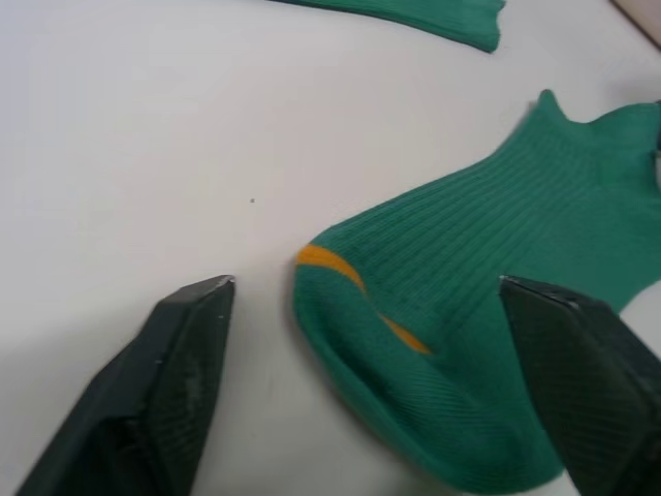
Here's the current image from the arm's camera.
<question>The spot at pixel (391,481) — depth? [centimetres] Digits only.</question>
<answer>9.2</answer>
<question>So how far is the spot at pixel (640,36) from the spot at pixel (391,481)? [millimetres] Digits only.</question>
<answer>428</answer>
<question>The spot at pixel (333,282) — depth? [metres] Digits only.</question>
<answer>0.101</answer>
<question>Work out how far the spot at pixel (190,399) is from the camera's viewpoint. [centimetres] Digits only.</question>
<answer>6.9</answer>
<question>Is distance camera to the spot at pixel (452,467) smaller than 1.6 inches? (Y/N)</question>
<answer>N</answer>
